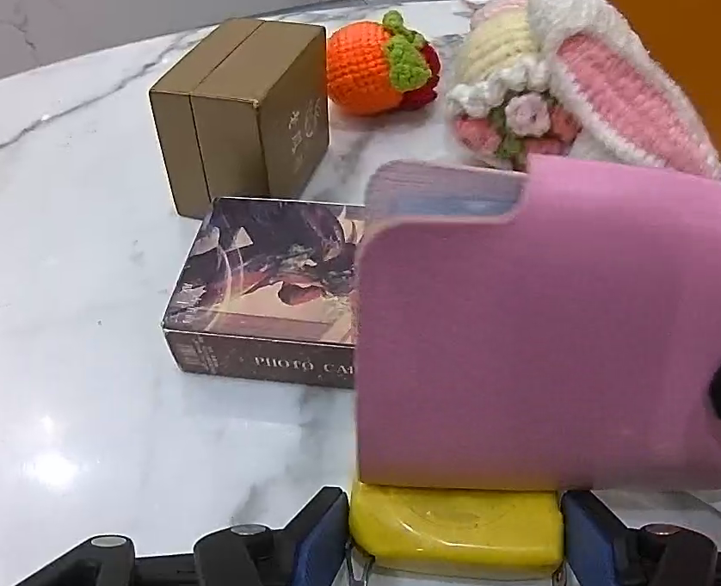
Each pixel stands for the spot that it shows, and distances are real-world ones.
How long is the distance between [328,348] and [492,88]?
0.112 meters

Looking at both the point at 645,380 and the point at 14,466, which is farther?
the point at 14,466

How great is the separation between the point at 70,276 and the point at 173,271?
0.145 feet

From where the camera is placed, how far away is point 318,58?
0.238 m

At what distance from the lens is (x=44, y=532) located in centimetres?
16.8

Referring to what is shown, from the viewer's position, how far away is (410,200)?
12.0cm

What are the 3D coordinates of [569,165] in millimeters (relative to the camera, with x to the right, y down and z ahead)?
(39, -25, 116)

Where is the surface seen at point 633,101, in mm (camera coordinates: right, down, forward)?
(89, -66, 194)

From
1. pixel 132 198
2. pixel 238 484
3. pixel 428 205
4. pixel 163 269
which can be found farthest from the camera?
pixel 132 198

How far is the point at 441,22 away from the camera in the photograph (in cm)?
36.2

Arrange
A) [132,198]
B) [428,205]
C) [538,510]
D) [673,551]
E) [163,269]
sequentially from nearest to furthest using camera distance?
[673,551], [428,205], [538,510], [163,269], [132,198]

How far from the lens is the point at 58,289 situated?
23.0 centimetres

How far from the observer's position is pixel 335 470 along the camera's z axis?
18.0 centimetres

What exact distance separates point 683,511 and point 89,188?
0.870 ft

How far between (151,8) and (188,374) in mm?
1188

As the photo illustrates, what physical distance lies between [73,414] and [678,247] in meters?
0.182

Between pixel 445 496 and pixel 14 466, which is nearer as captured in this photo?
pixel 445 496

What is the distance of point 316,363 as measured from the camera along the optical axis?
0.621 ft

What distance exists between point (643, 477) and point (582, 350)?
0.041 m

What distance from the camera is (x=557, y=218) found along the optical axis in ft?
0.362

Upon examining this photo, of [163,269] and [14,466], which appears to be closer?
[14,466]

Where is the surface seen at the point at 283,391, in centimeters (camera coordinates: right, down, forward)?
(-2.4, 3.0, 19.8)

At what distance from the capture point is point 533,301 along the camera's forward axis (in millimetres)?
117
